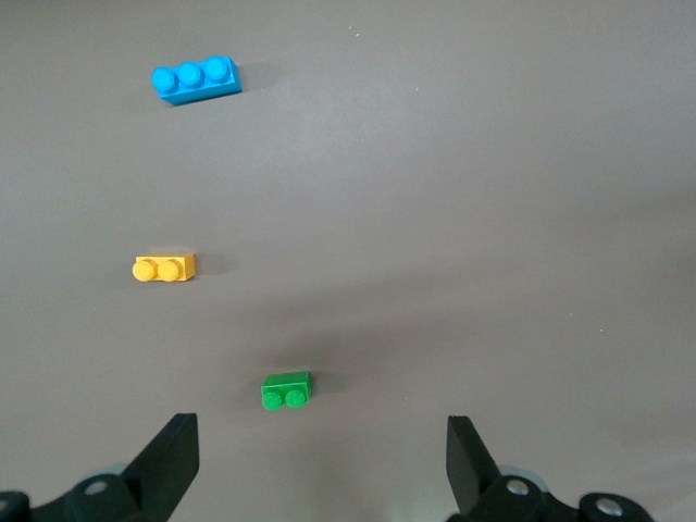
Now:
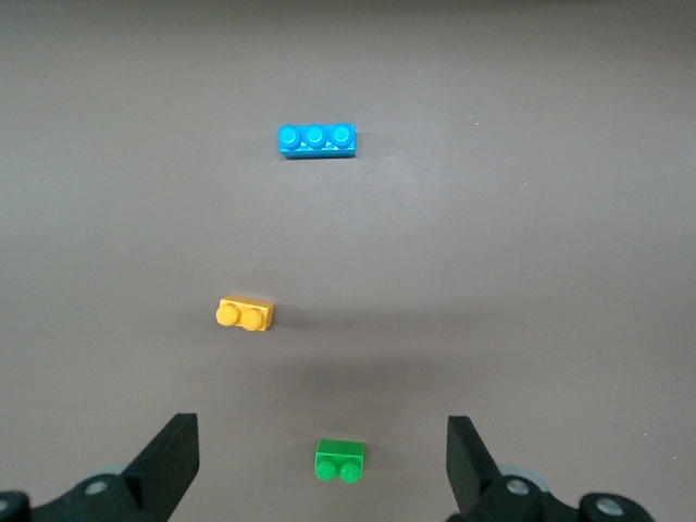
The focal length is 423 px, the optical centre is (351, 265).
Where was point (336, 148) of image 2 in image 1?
[216, 84]
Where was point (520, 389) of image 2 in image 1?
[447, 294]
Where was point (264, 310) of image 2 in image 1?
[181, 260]
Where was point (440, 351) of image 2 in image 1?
[364, 271]
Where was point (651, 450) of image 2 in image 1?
[579, 328]
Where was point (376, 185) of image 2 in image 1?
[269, 116]
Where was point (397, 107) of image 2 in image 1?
[273, 31]
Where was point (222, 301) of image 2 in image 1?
[137, 258]
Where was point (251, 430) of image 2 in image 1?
[199, 379]
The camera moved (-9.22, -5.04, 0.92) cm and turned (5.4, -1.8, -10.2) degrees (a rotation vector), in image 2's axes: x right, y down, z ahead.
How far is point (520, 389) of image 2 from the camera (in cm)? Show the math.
In image 1: (447, 294)
Lens distortion: small
With the camera's turn undone = (447, 294) rotated by (-5.4, 1.8, 10.2) degrees = (452, 353)
Disparity in x = 452 - 520 = -68 px
Pixels from centre = 452 - 351 = 101 px
Depth = (focal length * move right - pixels from centre * move ahead) / disparity = (423 * (-9.22) - 101 * 0.92) / (-68) = (-3900.06 - 92.92) / (-68) = -3992.98 / (-68) = 58.7 cm
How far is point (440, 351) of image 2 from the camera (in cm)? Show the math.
In image 1: (364, 271)
Lens distortion: small
With the camera's turn undone = (364, 271) rotated by (-5.4, 1.8, 10.2) degrees = (373, 314)
Disparity in x = 373 - 440 = -67 px
Pixels from centre = 373 - 351 = 22 px
Depth = (focal length * move right - pixels from centre * move ahead) / disparity = (423 * (-9.22) - 22 * 0.92) / (-67) = (-3900.06 - 20.24) / (-67) = -3920.3 / (-67) = 58.5 cm
